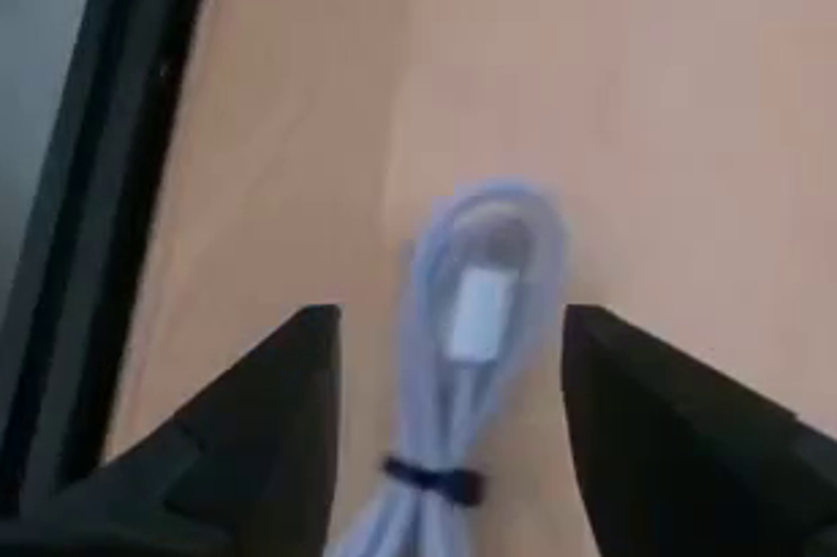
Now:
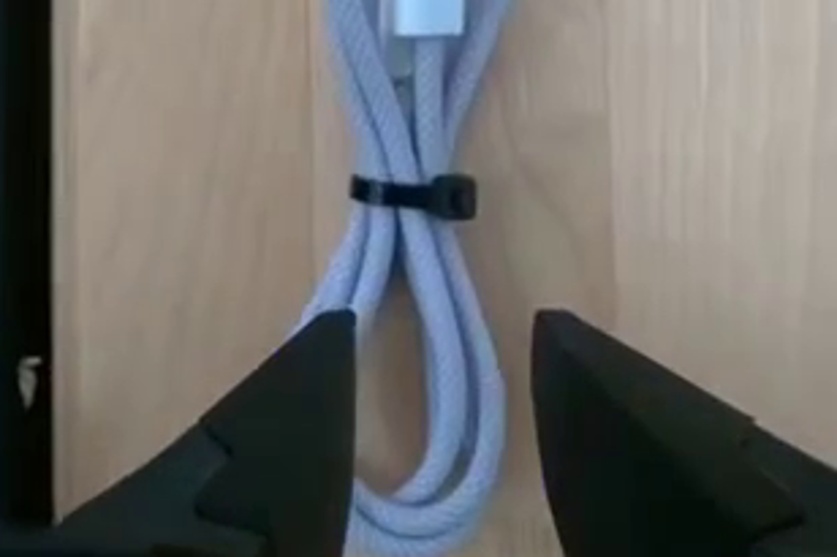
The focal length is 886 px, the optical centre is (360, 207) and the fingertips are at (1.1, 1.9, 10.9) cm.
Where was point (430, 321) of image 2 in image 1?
out of view
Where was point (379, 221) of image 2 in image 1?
[402, 495]
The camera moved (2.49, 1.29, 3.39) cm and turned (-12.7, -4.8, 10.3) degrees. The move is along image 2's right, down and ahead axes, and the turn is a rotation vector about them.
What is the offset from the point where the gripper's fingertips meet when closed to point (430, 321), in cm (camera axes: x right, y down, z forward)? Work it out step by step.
Same point in image 1: out of view, so can't triangulate
Estimated depth ≈ 12.7 cm
Right of the camera = (x - centre x) · depth / focal length = (430 - 360) · 12.7 / 886 = 1.0 cm
Down from the camera = (y - centre y) · depth / focal length = (321 - 207) · 12.7 / 886 = 1.6 cm
From the fingertips = (right, down, depth) - fingertips = (1.0, 1.6, 12.7) - (1.1, 1.9, 10.9) = (-0.1, -0.3, 1.8) cm
If I closed now, would that point be between the fingertips? no
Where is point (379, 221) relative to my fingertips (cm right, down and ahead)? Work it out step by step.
Same point in image 1: (402, 495)
Lens distortion: small
Corrected for the turn = (402, 495) rotated by (12.7, 4.8, -10.3) degrees = (505, 274)
Parallax in x = 505 - 379 = 126 px
Pixels from centre = 505 - 360 = 145 px
Depth = (focal length · move right - pixels from centre · move ahead) / parallax = (886 · 2.49 - 145 · 3.39) / 126 = (2206.14 - 491.55) / 126 = 1714.59 / 126 = 13.6 cm
Right of the camera = (x - centre x) · depth / focal length = (379 - 360) · 13.6 / 886 = 0.3 cm
Down from the camera = (y - centre y) · depth / focal length = (221 - 207) · 13.6 / 886 = 0.2 cm
From the fingertips = (right, down, depth) - fingertips = (0.3, 0.2, 13.6) - (1.1, 1.9, 10.9) = (-0.8, -1.7, 2.7) cm
If I closed now, would that point be between the fingertips? no
